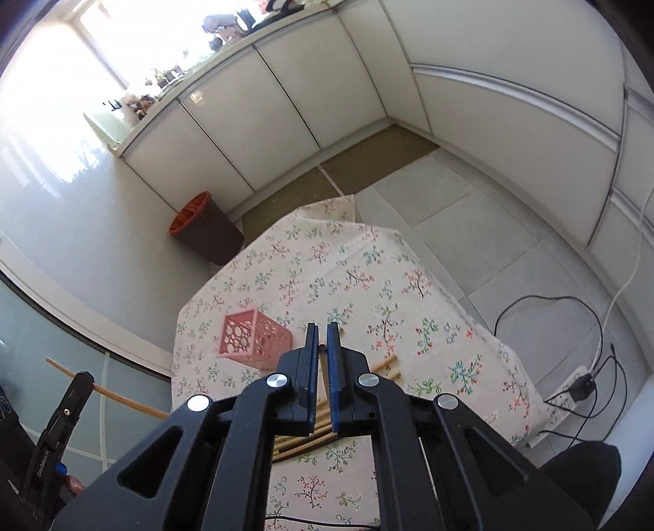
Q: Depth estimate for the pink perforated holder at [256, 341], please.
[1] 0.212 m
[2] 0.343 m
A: [2]
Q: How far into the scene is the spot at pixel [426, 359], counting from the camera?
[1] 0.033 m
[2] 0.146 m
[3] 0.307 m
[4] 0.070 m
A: [3]
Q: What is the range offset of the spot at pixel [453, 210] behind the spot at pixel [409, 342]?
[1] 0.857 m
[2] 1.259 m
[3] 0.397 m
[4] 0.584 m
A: [3]
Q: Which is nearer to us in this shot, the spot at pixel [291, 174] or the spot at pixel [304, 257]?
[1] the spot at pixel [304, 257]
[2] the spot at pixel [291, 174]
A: [1]
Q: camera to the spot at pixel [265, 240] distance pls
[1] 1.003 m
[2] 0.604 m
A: [2]
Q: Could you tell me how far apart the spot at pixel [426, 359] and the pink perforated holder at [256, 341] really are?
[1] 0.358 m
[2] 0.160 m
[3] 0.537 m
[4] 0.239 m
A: [4]
